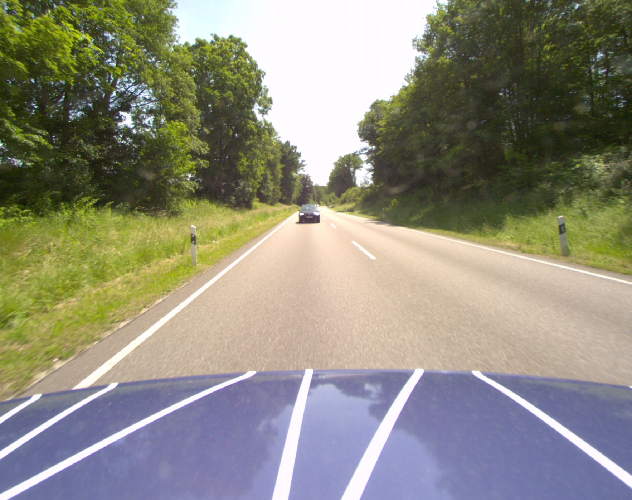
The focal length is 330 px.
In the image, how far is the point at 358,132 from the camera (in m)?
68.1

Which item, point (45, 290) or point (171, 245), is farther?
point (171, 245)

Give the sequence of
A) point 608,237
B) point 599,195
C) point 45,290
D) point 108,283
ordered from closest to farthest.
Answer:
point 45,290 → point 108,283 → point 608,237 → point 599,195

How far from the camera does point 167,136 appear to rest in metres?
17.1

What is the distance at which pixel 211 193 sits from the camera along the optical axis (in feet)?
117

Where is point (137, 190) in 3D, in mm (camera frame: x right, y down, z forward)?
(-9561, -3170, 16985)

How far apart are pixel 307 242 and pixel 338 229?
7031mm

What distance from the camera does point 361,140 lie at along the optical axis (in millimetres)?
65918

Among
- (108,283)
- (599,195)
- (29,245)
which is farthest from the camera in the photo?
(599,195)

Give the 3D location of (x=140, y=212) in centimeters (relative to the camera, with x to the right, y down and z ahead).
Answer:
(-964, -205, 1751)

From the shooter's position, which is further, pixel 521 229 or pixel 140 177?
pixel 140 177

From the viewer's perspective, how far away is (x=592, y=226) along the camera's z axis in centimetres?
1225

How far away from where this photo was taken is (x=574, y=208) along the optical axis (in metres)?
14.1

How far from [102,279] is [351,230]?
47.2 ft

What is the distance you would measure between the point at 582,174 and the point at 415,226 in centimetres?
865

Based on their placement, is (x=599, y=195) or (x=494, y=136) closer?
(x=599, y=195)

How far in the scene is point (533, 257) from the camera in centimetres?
906

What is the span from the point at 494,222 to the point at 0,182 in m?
21.6

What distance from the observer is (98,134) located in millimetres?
16353

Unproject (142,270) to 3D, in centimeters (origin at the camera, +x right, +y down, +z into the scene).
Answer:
(-457, 52, 861)

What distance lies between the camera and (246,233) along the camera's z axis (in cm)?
1867

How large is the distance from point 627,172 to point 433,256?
12.1 metres

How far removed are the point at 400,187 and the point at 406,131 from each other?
1670 cm
